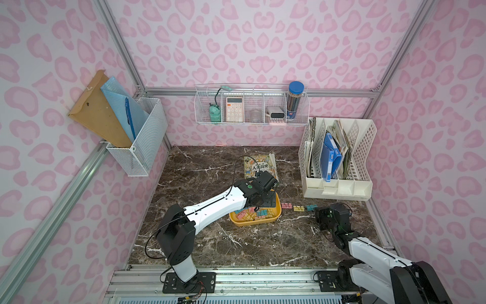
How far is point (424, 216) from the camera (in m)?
0.757
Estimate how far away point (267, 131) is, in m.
1.189
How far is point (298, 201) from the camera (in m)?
0.983
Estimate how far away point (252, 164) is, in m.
1.136
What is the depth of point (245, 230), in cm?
88.4
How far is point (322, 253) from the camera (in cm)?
81.9
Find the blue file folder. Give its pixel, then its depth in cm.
(330, 158), 88.3 cm
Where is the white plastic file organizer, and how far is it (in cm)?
(333, 153), 87.2 cm
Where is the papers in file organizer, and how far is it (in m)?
(336, 131), 0.968 m
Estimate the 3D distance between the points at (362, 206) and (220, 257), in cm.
73.1
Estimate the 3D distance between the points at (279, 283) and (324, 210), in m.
0.346
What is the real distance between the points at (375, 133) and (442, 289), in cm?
68.9
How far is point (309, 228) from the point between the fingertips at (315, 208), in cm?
9.8
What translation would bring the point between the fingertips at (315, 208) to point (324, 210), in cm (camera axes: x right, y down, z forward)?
0.3, -1.7, -10.5
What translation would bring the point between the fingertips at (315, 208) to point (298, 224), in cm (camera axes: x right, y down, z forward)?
-8.4, 7.3, -0.7
